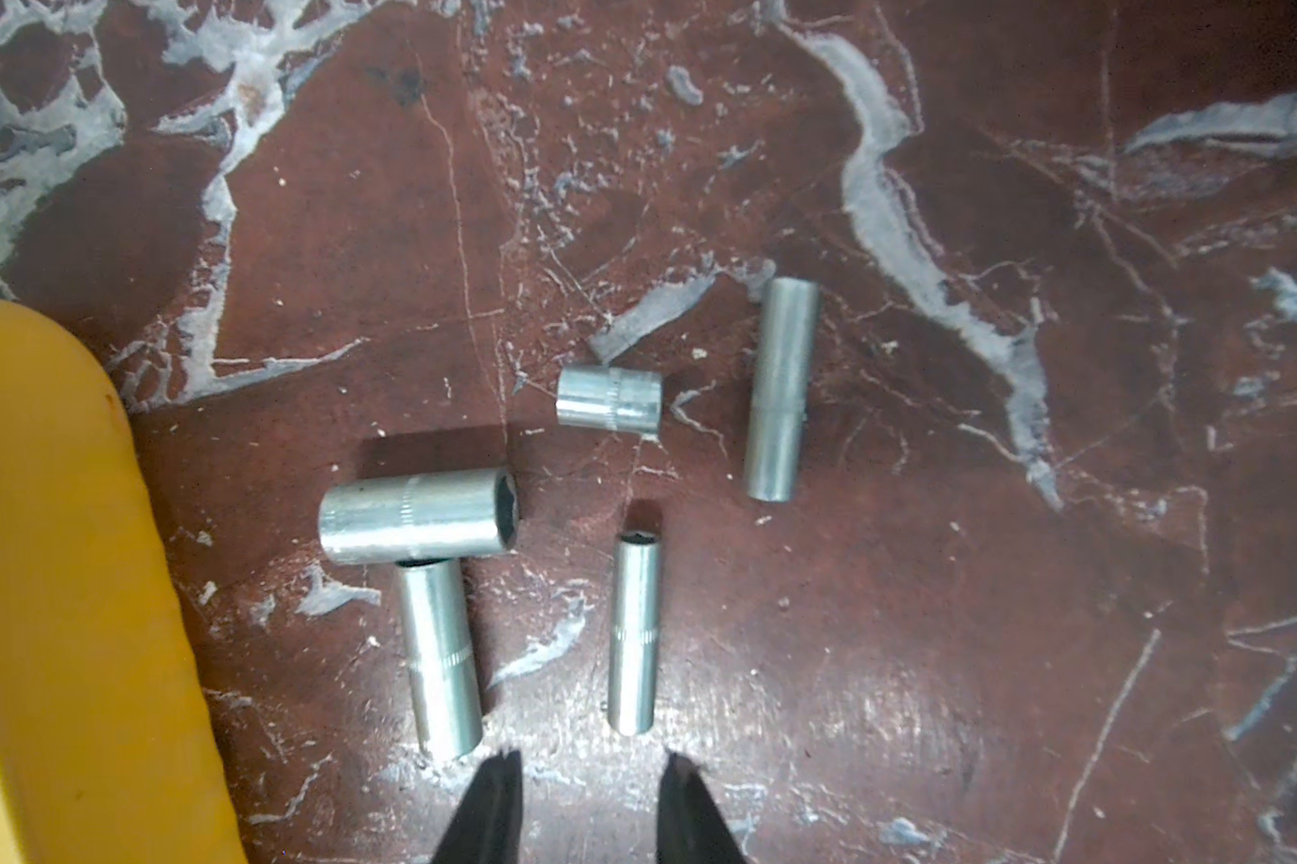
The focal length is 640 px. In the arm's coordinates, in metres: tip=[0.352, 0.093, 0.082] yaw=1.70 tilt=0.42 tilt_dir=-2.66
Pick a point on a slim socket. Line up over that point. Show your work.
Slim socket: at (788, 309)
Spot straight below the gripper: (624, 628)
Gap right in the image ≈ 0.035 m
Gap up in the image ≈ 0.071 m
Image right, in the arm's axes = (cos(yaw), sin(yaw)) = (cos(1.70), sin(1.70)) = (-0.129, 0.992)
Image up, in the arm's axes = (-sin(yaw), cos(yaw)) = (-0.992, -0.129)
Move = gap right × image right + gap up × image up = 0.035 × (-0.129, 0.992) + 0.071 × (-0.992, -0.129) = (-0.075, 0.026) m
Goal = tip + move = (0.352, 0.093) + (-0.075, 0.026) = (0.277, 0.119) m
Distance to move = √((-0.075)² + 0.026²) = 0.079 m
Lined up before the move (within 0.02 m)? 0.079 ≥ 0.02, so no
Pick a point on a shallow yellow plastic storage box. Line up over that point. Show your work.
Shallow yellow plastic storage box: at (55, 825)
Spot straight below the gripper: (624, 628)
Gap right in the image ≈ -0.111 m
Gap up in the image ≈ -0.028 m
Image right, in the arm's axes = (cos(yaw), sin(yaw)) = (cos(1.70), sin(1.70)) = (-0.129, 0.992)
Image up, in the arm's axes = (-sin(yaw), cos(yaw)) = (-0.992, -0.129)
Move = gap right × image right + gap up × image up = -0.111 × (-0.129, 0.992) + (-0.028) × (-0.992, -0.129) = (0.042, -0.106) m
Goal = tip + move = (0.352, 0.093) + (0.042, -0.106) = (0.394, -0.013) m
Distance to move = √(0.042² + (-0.106)²) = 0.114 m
Lined up before the move (within 0.02 m)? 0.114 ≥ 0.02, so no
